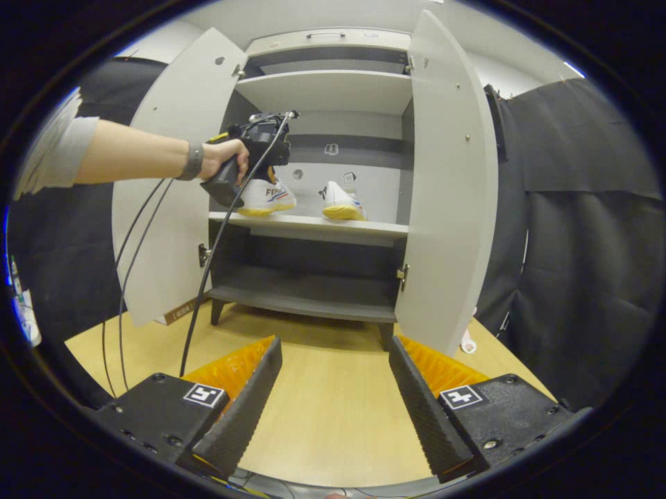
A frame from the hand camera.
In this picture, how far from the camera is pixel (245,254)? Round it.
Maybe 70 centimetres.

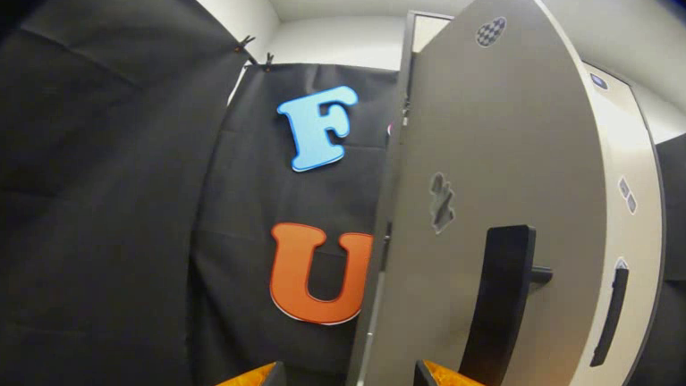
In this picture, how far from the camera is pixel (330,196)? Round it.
Maybe 82 centimetres.

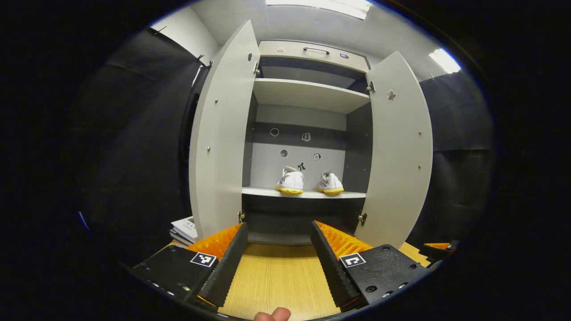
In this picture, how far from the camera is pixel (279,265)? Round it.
Maybe 40 centimetres.

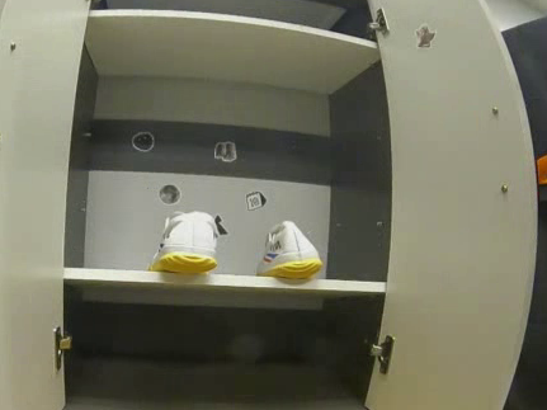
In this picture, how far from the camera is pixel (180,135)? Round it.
Maybe 73 centimetres.

